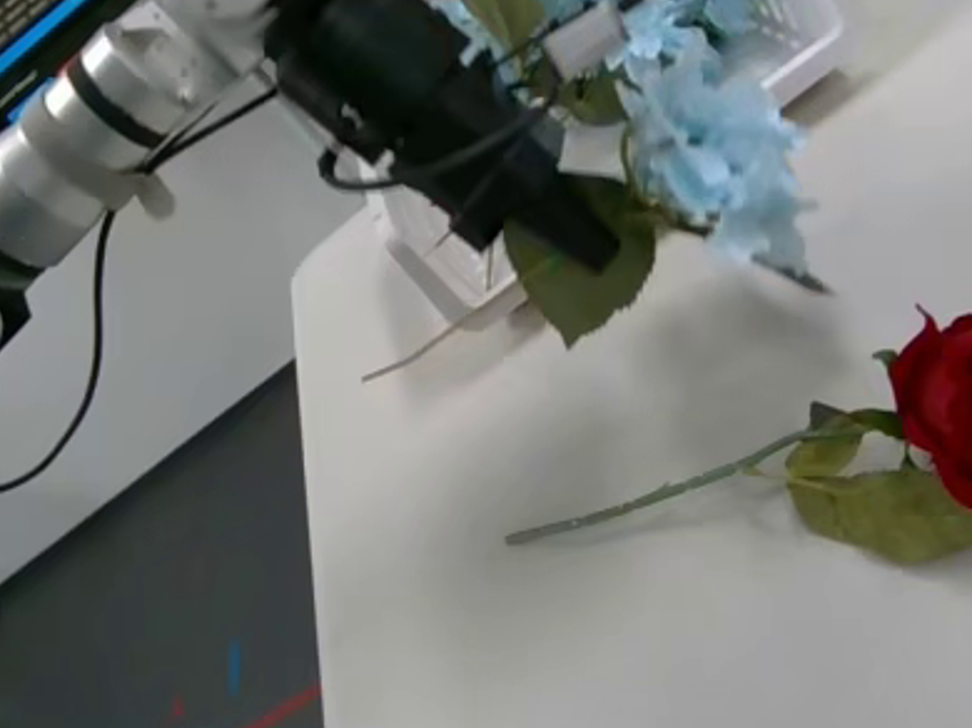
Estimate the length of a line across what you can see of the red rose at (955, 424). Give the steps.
Physical size ≈ 7.1 cm
Edge pixels: (955, 322), (955, 497)
Apparent size = 497 − 322 = 175 px
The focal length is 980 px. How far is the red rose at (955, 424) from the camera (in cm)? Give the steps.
Distance = focal length × physical size ÷ apparent size = 980 × 7.1 ÷ 175 = 39.8 cm
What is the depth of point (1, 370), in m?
2.699
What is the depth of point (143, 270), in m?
2.642
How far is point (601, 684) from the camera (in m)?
0.470
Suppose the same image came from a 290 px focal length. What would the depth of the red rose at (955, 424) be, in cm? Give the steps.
Distance = focal length × physical size ÷ apparent size = 290 × 7.1 ÷ 175 = 11.8 cm
